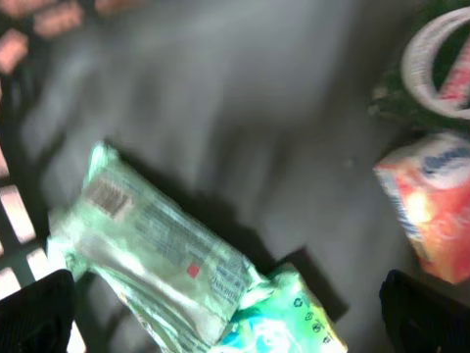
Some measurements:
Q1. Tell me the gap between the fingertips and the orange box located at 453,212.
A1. Looks like 137 millimeters.

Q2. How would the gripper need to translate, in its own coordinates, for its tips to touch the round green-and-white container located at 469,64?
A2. Looks like 117 millimeters to the right, 54 millimeters up and 88 millimeters forward.

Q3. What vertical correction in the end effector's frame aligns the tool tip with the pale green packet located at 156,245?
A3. The up/down offset of the pale green packet located at 156,245 from the tool axis, in the gripper frame, is 28 millimeters down.

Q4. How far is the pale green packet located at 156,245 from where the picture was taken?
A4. 158 millimeters, roughly.

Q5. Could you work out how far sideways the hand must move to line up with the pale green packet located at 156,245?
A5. I'd say 34 millimeters to the left.

